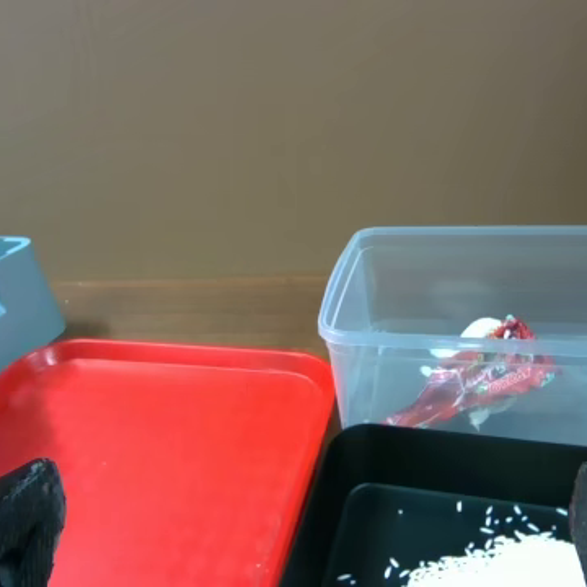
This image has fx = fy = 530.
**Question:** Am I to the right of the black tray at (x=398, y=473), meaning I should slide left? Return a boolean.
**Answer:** false

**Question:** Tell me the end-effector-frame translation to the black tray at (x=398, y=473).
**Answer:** 5.0 centimetres right, 16.7 centimetres down, 18.0 centimetres forward

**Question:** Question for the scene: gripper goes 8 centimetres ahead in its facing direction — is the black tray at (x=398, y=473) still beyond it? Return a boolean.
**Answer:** true

